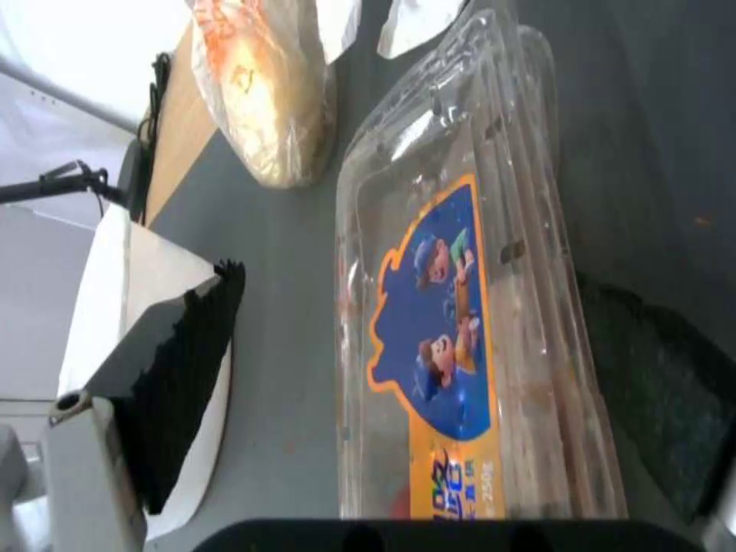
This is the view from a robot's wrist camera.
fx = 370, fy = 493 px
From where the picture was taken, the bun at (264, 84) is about 21.7 centimetres away.
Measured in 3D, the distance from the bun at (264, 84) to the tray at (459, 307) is 16.1 centimetres.
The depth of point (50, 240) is 100.6 centimetres.
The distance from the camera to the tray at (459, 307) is 12.0 centimetres.
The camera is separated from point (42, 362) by 88.3 centimetres.
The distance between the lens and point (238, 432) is 28.7 centimetres.
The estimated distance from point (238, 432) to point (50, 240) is 106.7 centimetres.
